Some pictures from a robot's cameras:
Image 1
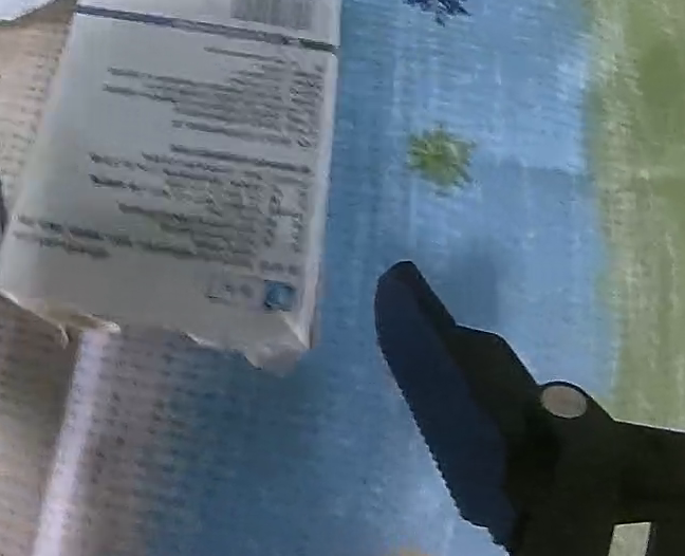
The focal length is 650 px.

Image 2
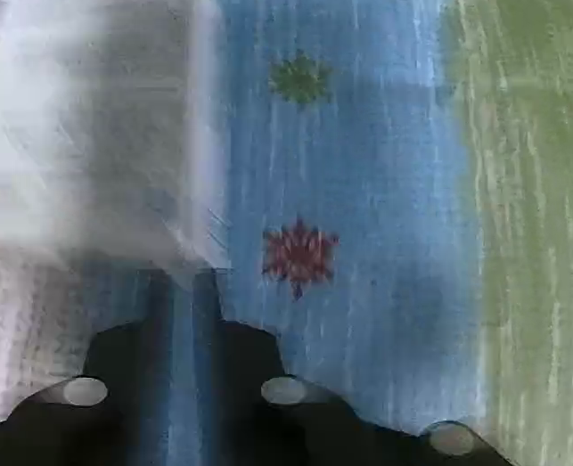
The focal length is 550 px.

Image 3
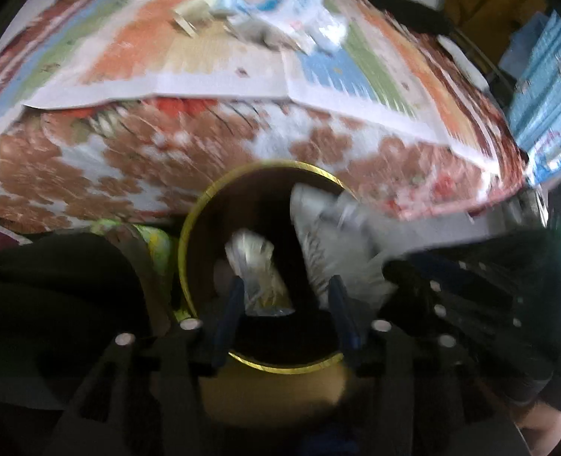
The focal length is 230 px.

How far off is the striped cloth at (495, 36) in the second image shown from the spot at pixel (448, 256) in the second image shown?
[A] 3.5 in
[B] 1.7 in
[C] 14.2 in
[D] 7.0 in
A
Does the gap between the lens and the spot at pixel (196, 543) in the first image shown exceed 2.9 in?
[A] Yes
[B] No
A
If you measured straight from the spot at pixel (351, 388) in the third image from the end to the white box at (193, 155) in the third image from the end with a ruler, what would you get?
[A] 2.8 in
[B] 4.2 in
A
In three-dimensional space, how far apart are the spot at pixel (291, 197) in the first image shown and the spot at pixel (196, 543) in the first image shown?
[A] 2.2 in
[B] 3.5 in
B
